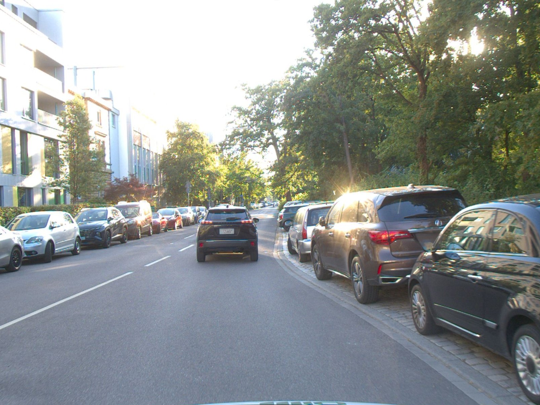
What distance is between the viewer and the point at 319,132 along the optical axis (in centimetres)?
3047

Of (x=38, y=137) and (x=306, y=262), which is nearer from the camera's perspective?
(x=306, y=262)

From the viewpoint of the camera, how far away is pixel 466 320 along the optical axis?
5272 millimetres

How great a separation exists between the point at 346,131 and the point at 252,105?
47.4 metres

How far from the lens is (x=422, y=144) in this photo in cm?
1632

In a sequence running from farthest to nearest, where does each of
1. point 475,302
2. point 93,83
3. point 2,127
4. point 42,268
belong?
point 93,83, point 2,127, point 42,268, point 475,302

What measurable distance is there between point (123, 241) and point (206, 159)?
176 feet

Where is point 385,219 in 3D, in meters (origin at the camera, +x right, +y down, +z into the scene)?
(1.66, 0.24, 7.80)

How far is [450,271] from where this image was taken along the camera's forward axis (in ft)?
17.8

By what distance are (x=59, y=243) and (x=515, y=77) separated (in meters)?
14.9

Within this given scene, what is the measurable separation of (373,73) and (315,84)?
1817mm

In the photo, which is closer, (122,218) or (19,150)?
(122,218)

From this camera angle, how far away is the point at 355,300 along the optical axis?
28.9 ft

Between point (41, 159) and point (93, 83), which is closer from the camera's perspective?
point (41, 159)

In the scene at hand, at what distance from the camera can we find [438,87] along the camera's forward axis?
16.0 metres

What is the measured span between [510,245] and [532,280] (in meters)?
0.53

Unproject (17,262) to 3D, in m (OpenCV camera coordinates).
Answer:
(-6.89, 1.55, 14.89)

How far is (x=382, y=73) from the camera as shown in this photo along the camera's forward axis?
58.0 feet

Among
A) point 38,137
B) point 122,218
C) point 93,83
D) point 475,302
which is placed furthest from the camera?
point 93,83

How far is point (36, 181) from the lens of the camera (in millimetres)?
39730

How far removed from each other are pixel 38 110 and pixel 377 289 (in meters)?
37.7

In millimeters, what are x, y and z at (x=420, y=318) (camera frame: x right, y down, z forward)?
(1790, 1313, 6465)

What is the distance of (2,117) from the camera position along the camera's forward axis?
34.9 meters
